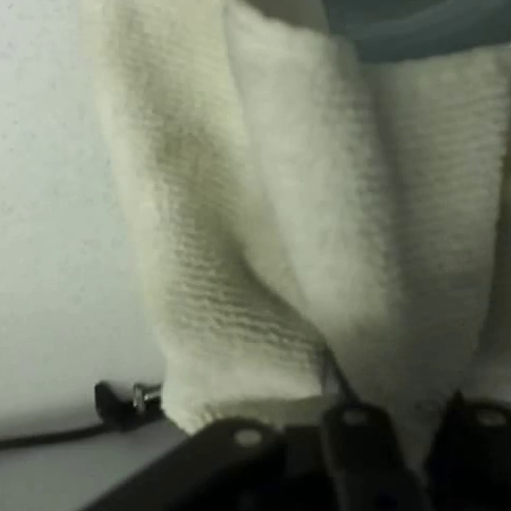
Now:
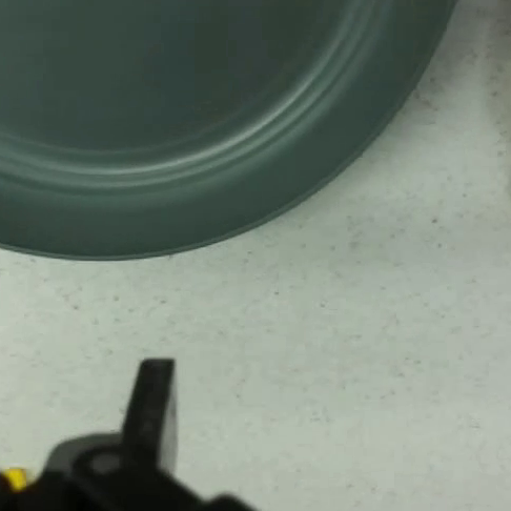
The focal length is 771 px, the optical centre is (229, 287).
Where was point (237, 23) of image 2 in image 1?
out of view
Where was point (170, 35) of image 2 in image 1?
out of view
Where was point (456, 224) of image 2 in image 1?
out of view
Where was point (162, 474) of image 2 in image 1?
on the gripper
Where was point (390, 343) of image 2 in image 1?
out of view
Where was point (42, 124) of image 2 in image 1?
out of view
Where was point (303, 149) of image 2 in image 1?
out of view
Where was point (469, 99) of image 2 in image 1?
out of view
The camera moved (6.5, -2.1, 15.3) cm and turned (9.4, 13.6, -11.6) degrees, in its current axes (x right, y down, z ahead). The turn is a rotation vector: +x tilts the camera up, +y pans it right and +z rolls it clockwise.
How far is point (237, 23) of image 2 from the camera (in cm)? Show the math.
Same point in image 1: out of view, so can't triangulate
Estimated depth ≈ 28.7 cm
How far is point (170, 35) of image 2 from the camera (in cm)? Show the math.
Same point in image 1: out of view, so can't triangulate
Estimated depth ≈ 28.9 cm
